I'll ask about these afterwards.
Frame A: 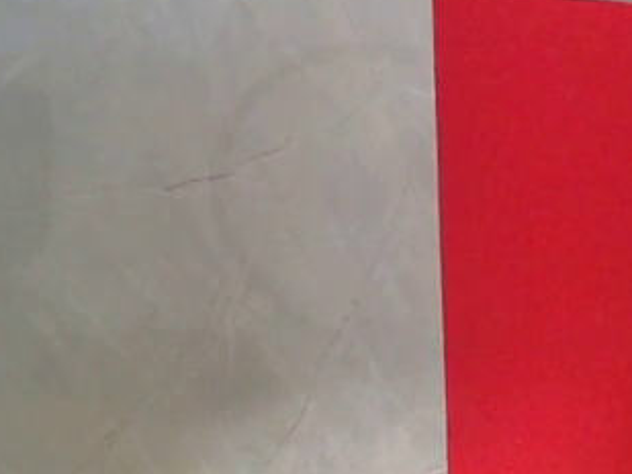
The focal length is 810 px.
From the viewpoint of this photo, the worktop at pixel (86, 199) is 0.103 meters away.
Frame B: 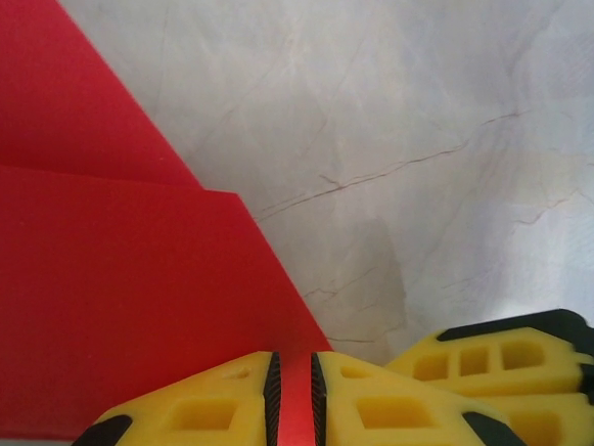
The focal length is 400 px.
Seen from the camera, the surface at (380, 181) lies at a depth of 0.116 meters.
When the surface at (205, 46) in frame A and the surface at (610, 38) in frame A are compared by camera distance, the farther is the surface at (610, 38) in frame A.
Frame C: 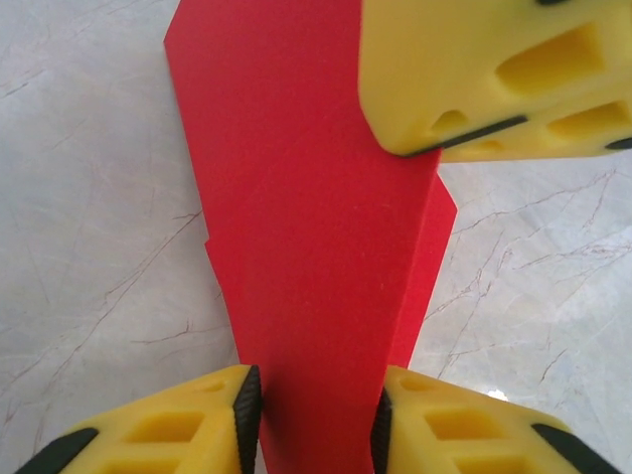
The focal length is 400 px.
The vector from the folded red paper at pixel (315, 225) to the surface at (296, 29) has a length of 0.052 meters.
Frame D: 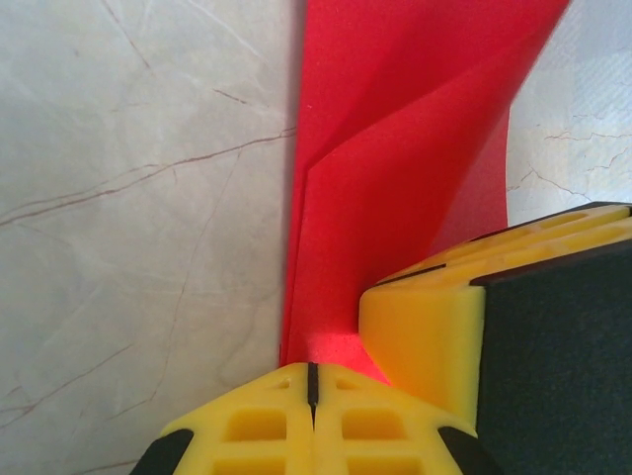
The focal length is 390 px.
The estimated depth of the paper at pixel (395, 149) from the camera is 0.099 meters.
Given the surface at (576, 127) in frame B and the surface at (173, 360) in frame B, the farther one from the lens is the surface at (576, 127) in frame B.
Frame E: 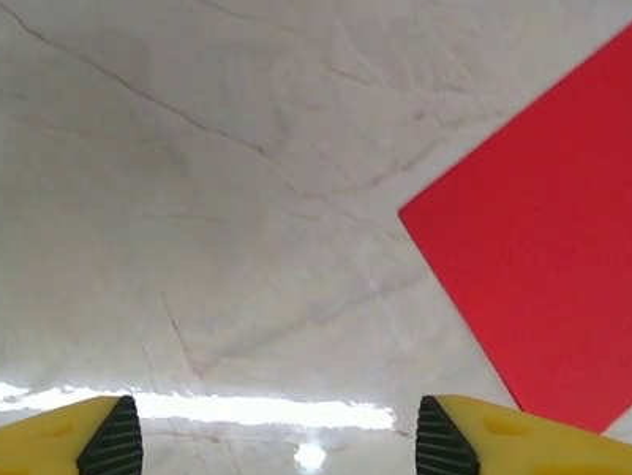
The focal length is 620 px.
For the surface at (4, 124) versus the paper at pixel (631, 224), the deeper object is the paper at pixel (631, 224).
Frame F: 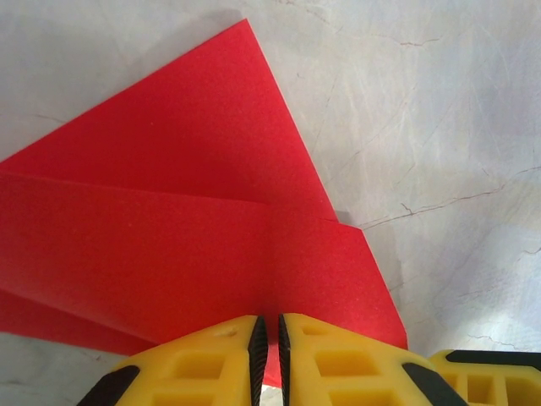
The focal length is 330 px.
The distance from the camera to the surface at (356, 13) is 0.081 meters.
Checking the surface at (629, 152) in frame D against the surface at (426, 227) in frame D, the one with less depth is the surface at (426, 227) in frame D.
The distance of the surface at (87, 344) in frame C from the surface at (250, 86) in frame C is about 0.090 meters.
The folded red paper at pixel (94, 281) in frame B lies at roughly 0.067 meters from the camera.
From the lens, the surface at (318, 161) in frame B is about 0.101 meters away.
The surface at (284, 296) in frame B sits 0.089 meters from the camera.
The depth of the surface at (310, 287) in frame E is 0.147 meters.
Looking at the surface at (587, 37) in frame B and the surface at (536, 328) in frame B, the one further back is the surface at (587, 37) in frame B.
